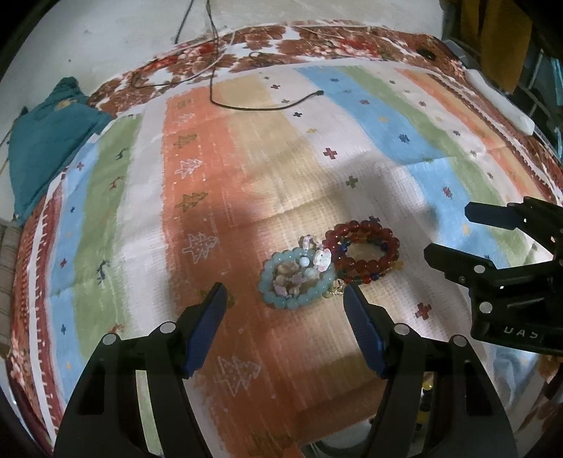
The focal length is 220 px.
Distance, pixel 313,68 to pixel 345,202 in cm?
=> 41.8
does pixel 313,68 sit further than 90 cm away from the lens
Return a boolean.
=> False
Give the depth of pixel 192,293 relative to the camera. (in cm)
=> 19.3
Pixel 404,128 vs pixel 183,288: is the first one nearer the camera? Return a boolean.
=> False
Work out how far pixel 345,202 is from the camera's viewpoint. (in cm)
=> 23.9
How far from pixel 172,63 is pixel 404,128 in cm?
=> 69.4
